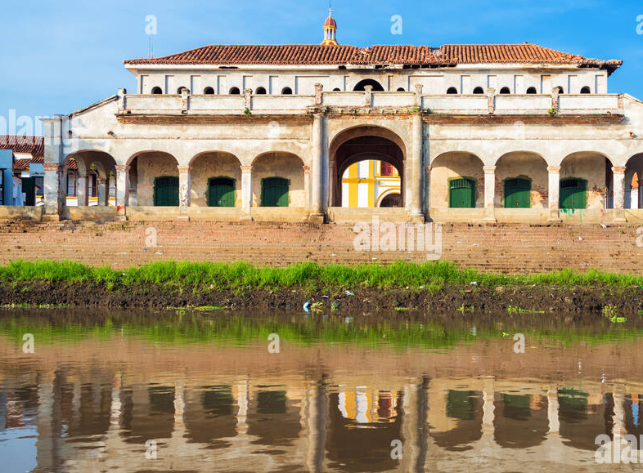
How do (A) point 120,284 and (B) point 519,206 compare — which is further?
(B) point 519,206

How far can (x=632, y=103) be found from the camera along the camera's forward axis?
2604 centimetres

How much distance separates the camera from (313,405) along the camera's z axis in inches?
245

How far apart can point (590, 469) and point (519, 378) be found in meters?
3.54

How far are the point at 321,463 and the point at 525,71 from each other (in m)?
29.0

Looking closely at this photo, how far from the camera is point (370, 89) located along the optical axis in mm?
27324

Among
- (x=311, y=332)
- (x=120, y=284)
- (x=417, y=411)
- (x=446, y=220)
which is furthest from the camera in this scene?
(x=446, y=220)

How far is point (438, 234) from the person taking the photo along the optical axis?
23.4 m

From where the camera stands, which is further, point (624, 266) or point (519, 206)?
point (519, 206)

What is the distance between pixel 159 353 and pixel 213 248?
12.9 meters

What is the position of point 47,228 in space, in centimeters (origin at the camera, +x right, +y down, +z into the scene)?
(-977, -25, 2503)

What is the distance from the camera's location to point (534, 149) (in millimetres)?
26917

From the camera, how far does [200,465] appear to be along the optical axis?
14.5 ft

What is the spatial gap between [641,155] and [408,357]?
23521mm

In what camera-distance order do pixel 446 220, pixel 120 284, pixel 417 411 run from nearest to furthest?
1. pixel 417 411
2. pixel 120 284
3. pixel 446 220

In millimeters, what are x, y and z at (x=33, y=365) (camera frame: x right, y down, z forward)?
(-3681, 1677, 8879)

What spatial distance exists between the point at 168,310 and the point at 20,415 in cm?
1286

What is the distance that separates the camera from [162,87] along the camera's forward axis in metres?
32.2

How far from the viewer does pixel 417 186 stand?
85.5 feet

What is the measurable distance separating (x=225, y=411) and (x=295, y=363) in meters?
2.81

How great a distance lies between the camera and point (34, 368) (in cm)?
861

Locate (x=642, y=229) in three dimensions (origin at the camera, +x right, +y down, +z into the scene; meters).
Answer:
(11.35, -0.29, 22.25)

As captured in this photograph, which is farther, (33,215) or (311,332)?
(33,215)
